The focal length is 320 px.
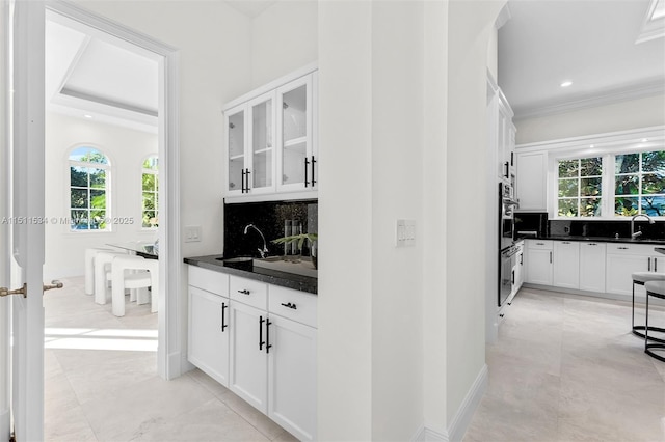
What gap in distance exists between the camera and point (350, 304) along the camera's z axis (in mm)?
1203

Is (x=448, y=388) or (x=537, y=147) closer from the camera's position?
(x=448, y=388)

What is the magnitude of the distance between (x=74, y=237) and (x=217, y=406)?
5.98 meters

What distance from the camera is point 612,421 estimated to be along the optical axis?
1.84m

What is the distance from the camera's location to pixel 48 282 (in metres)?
5.90

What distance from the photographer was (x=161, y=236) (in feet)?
7.59

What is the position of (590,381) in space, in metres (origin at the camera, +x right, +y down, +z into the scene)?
(1.86, 1.16, 2.29)

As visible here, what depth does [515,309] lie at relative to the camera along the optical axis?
4.01m

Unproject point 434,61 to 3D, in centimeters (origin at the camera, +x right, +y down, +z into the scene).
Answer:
(49, -76, 151)

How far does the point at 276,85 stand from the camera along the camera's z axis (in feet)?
7.08

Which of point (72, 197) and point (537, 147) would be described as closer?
point (537, 147)

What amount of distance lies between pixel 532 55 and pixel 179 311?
456cm

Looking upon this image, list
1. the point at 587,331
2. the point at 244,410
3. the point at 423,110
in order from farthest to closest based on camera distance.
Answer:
1. the point at 587,331
2. the point at 244,410
3. the point at 423,110

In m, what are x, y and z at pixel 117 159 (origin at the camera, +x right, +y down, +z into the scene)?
(-4.51, -1.30, 6.66)

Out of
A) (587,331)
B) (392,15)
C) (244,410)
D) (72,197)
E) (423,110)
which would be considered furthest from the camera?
(72,197)

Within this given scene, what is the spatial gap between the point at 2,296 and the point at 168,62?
6.16ft

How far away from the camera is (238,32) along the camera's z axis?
2.75 meters

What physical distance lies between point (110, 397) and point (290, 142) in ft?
6.69

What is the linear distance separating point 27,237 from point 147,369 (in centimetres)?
183

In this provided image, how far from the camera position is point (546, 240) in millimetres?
4887

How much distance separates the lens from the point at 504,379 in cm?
231

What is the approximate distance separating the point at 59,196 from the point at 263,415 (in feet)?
20.9

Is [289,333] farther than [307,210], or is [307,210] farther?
[307,210]
